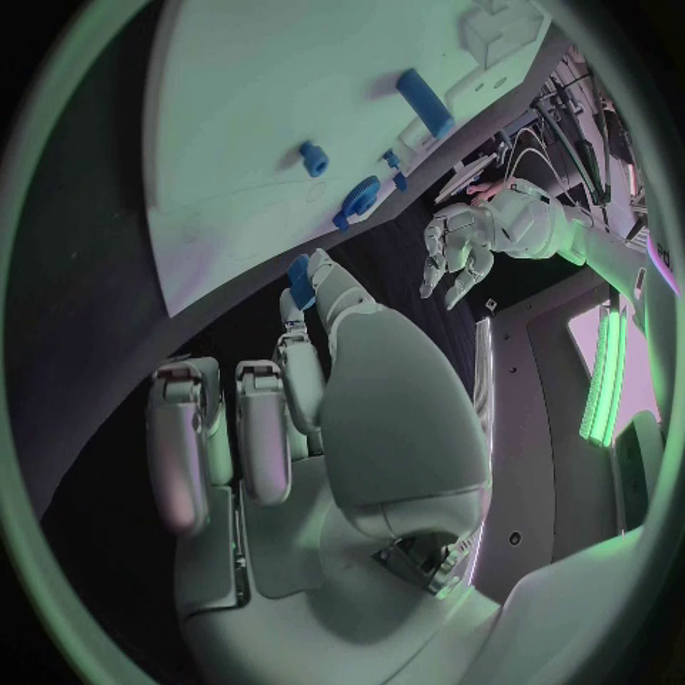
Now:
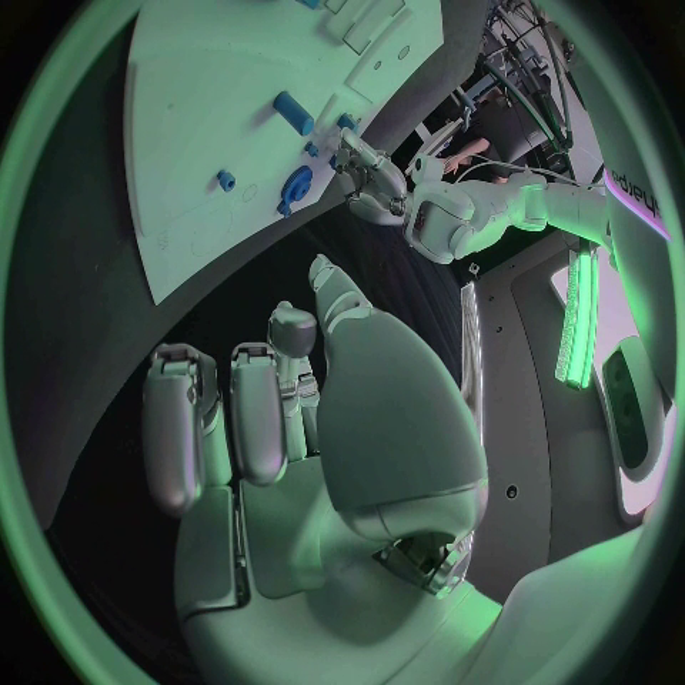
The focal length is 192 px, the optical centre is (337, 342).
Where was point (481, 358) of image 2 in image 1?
[493, 398]
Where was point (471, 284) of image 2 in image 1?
[487, 320]
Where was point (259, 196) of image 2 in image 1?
[323, 198]
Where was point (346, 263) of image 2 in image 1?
[373, 286]
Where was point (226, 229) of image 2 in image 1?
[276, 231]
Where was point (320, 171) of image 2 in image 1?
[385, 187]
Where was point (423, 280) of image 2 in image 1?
[443, 312]
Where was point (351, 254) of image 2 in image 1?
[379, 278]
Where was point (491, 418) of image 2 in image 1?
[499, 461]
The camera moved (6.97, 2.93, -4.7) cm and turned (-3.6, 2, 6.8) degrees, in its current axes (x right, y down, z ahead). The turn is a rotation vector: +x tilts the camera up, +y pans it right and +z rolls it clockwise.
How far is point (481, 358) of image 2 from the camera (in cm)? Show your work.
In image 1: (493, 398)
Lens distortion: too large to triangulate
Depth by eye: about 156.3 cm
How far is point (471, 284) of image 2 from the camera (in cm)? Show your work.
In image 1: (487, 320)
Lens distortion: too large to triangulate
Depth by eye: about 237.1 cm
